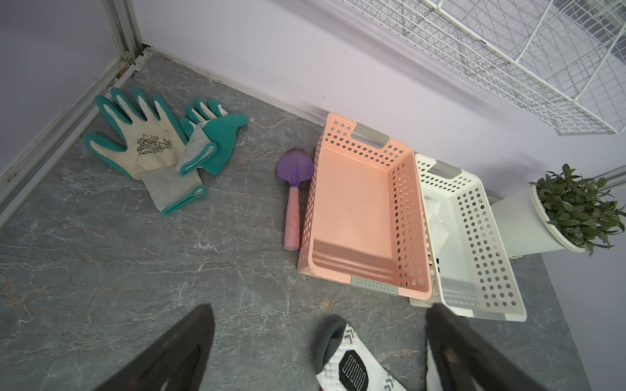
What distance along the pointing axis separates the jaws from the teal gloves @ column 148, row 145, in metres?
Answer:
approx. 0.275 metres
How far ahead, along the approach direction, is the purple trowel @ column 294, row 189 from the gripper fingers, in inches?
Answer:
approx. 11.5 inches
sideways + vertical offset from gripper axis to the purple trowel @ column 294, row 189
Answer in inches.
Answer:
left: 1.5 inches, down: 3.4 inches
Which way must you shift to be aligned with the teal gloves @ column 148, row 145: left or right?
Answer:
left
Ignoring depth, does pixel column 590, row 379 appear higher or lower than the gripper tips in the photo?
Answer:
lower
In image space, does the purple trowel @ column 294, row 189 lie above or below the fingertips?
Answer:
above
